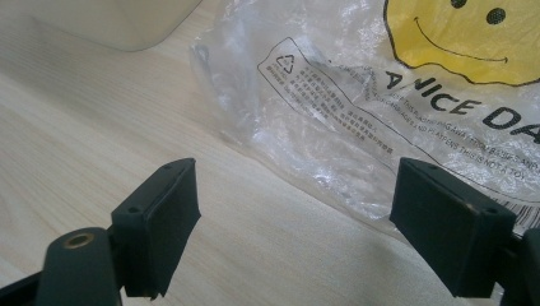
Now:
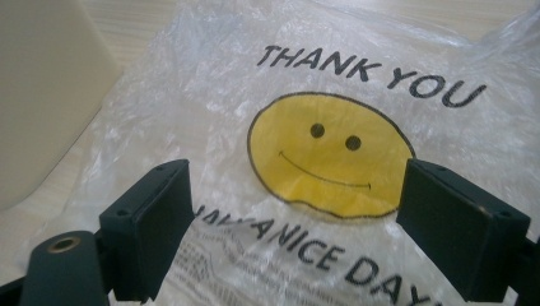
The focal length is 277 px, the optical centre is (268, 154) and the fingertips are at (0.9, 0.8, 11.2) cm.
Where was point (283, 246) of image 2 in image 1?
[418, 91]
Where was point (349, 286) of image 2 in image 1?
[487, 127]
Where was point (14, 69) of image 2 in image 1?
out of view
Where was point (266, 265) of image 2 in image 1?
[402, 103]
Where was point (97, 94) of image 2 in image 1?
out of view
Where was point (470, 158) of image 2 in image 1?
out of view
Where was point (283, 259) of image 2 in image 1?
[417, 101]
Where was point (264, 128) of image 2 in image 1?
out of view
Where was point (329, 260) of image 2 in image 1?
[464, 108]
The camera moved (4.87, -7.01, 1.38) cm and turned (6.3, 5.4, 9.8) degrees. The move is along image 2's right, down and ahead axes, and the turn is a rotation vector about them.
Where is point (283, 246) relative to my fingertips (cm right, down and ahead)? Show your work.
In image 1: (418, 91)
Lens distortion: small
With the camera's turn undone = (418, 91) rotated by (-6.3, -5.4, -9.8) degrees = (374, 104)
Parallax in y = 104 − 246 = -142 px
Pixels from centre = 104 − 154 = -50 px
Depth = (focal length × move down − pixels from centre × move ahead) ÷ parallax = (277 × (-7.01) − (-50) × 1.38) ÷ (-142) = (-1941.77 − (-69)) ÷ (-142) = -1872.77 ÷ (-142) = 13.2 cm
Right of the camera = (x − centre x) × depth ÷ focal length = (283 − 268) × 13.2 ÷ 277 = 0.7 cm
Down from the camera = (y − centre y) × depth ÷ focal length = (246 − 154) × 13.2 ÷ 277 = 4.4 cm
Offset = (right, down, depth) − fingertips = (0.7, 4.4, 13.2) − (0.9, 0.8, 11.2) = (-0.2, 3.6, 2.0) cm
Is that point where the fingertips would close? no
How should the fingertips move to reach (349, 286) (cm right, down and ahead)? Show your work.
In image 1: (487, 127)
Lens distortion: small
With the camera's turn undone = (487, 127) rotated by (-6.3, -5.4, -9.8) degrees = (441, 126)
Parallax in y = 126 − 286 = -160 px
Pixels from centre = 126 − 154 = -28 px
Depth = (focal length × move down − pixels from centre × move ahead) ÷ parallax = (277 × (-7.01) − (-28) × 1.38) ÷ (-160) = (-1941.77 − (-38.64)) ÷ (-160) = -1903.13 ÷ (-160) = 11.9 cm
Right of the camera = (x − centre x) × depth ÷ focal length = (349 − 268) × 11.9 ÷ 277 = 3.5 cm
Down from the camera = (y − centre y) × depth ÷ focal length = (286 − 154) × 11.9 ÷ 277 = 5.7 cm
Offset = (right, down, depth) − fingertips = (3.5, 5.7, 11.9) − (0.9, 0.8, 11.2) = (2.6, 4.9, 0.7) cm
Is that point where the fingertips would close? no
